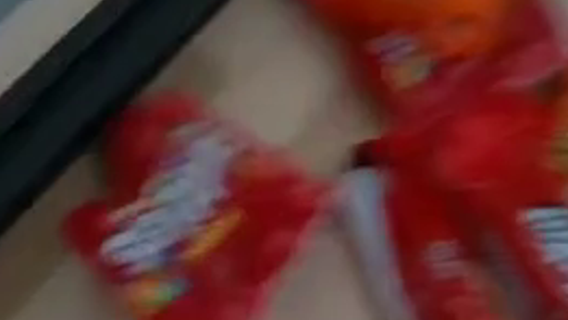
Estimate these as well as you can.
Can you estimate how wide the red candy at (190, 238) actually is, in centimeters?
4.5
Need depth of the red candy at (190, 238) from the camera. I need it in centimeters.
16.5
